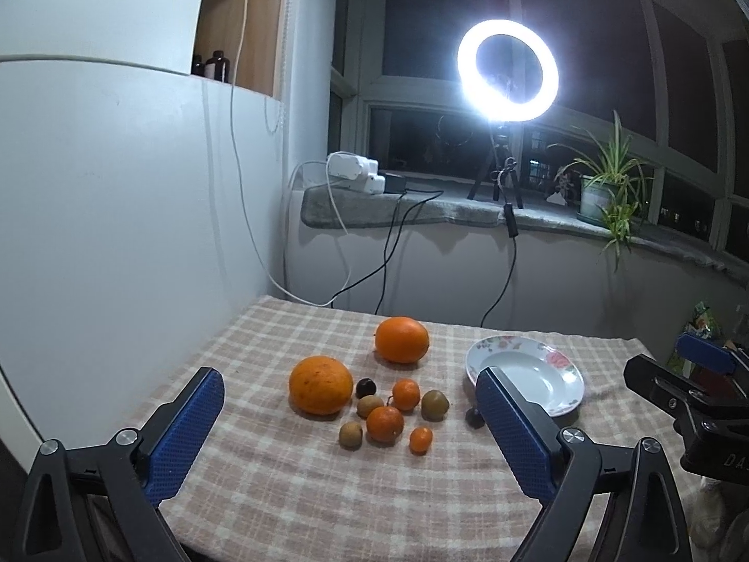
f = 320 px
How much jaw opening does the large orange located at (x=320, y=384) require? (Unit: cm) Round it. about 7 centimetres
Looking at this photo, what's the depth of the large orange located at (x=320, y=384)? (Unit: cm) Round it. about 32 centimetres
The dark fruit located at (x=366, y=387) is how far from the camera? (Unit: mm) about 365 millimetres
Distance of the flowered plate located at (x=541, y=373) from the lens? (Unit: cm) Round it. about 39 centimetres
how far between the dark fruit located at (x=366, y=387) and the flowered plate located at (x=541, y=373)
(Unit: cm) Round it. about 26 centimetres
